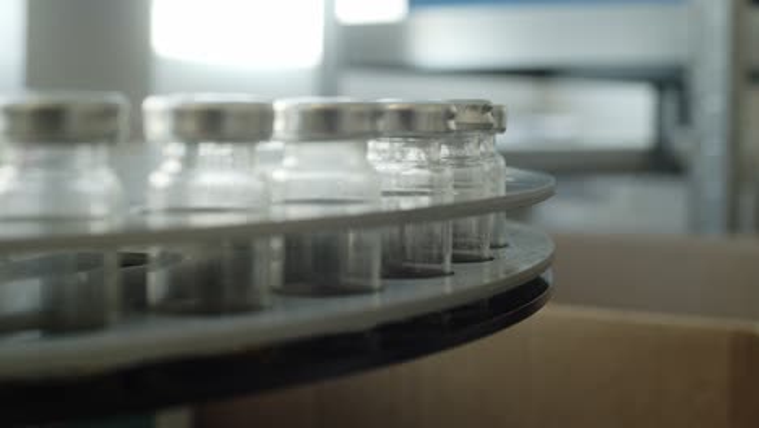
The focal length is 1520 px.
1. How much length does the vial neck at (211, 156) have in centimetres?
1.5 cm
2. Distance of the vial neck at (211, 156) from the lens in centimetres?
25.0 cm
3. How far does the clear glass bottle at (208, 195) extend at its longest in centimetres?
3.5 cm
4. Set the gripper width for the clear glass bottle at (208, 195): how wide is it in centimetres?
2.0 cm
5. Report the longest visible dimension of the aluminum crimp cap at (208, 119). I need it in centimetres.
2.0 cm
